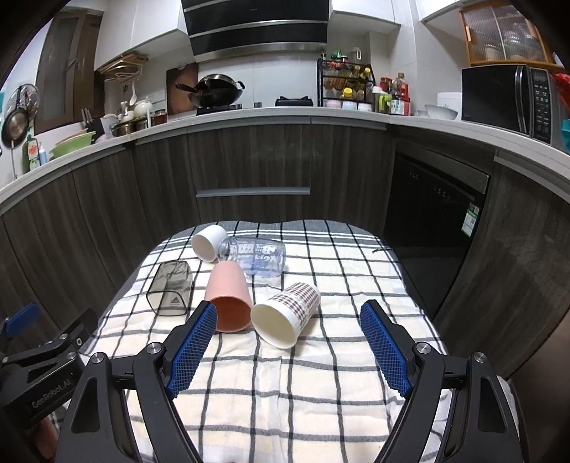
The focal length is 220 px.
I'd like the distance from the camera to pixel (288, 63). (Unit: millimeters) Pixel (288, 63) sits 1115 mm from the camera.
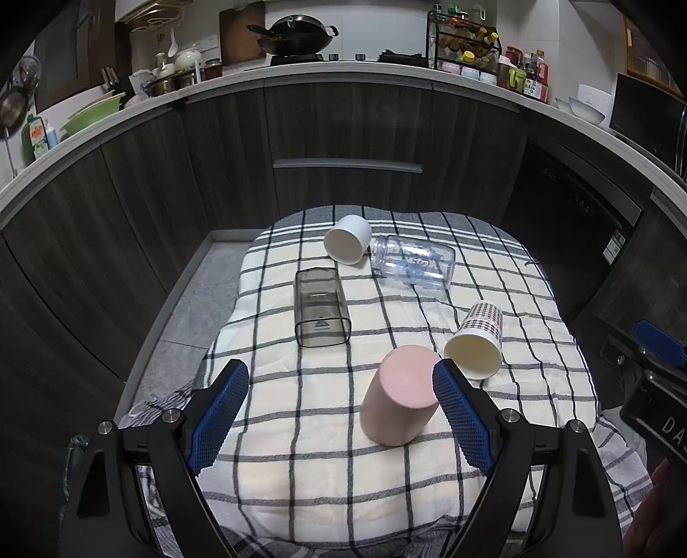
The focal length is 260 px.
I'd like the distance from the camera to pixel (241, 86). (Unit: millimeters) Pixel (241, 86) sits 698 mm from the camera.
